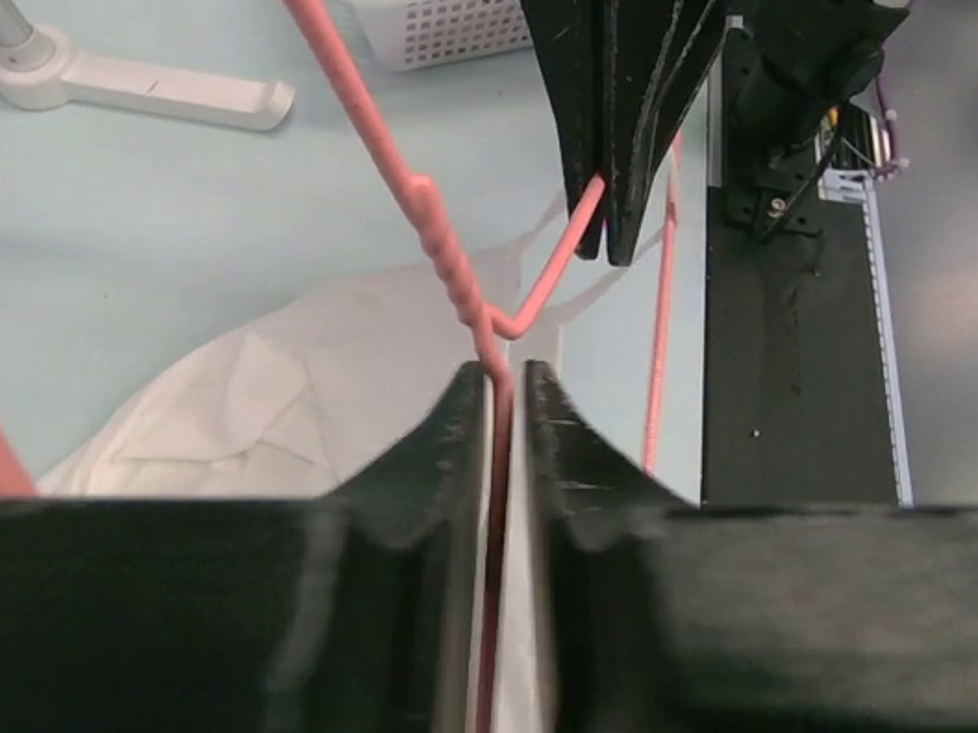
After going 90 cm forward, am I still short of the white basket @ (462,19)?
No

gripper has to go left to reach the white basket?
Yes

